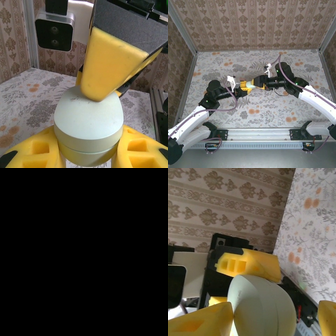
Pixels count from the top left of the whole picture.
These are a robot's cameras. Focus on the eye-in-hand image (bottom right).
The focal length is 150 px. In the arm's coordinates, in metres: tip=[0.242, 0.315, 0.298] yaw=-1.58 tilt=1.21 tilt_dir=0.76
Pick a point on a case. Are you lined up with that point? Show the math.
Case: at (265, 312)
Going straight down, the gripper lands at: (275, 307)
Error right in the picture ≈ 0.014 m (measured in the arm's xy plane; from this camera angle, the point appears left of the landing spot)
Error up in the picture ≈ -0.001 m
Picture right, in the arm's axes = (cos(yaw), sin(yaw)) = (cos(-1.58), sin(-1.58)) = (-0.009, -1.000)
Picture up, in the arm's axes = (-sin(yaw), cos(yaw)) = (1.000, -0.009)
Move = error right × picture right + error up × picture up = 0.014 × (-0.009, -1.000) + (-0.001) × (1.000, -0.009) = (-0.001, -0.014) m
Goal = tip + move = (0.242, 0.315) + (-0.001, -0.014) = (0.241, 0.301) m
Distance to move = √((-0.001)² + (-0.014)²) = 0.014 m
Lined up (within 0.02 m)? 0.014 < 0.02, so yes
